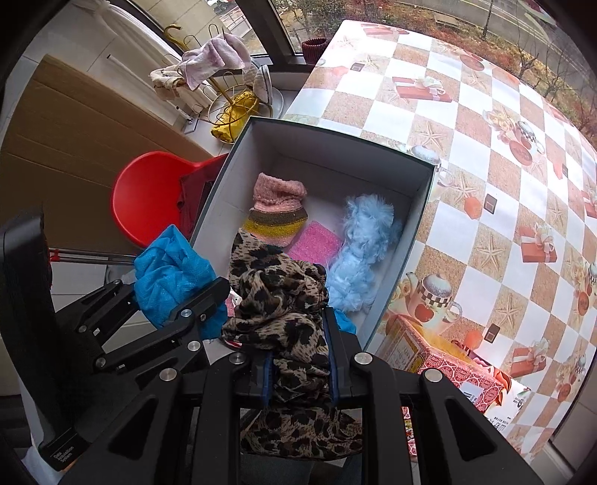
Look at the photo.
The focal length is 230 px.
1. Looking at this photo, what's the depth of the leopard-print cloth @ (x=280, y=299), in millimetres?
~81 millimetres
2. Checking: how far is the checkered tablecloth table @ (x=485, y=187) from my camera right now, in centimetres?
~24 centimetres
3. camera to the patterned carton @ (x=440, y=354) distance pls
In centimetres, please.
~12 centimetres
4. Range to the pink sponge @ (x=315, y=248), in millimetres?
~270 millimetres
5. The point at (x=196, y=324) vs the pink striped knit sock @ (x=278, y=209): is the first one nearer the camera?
Yes
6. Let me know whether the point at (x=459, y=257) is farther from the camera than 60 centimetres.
No
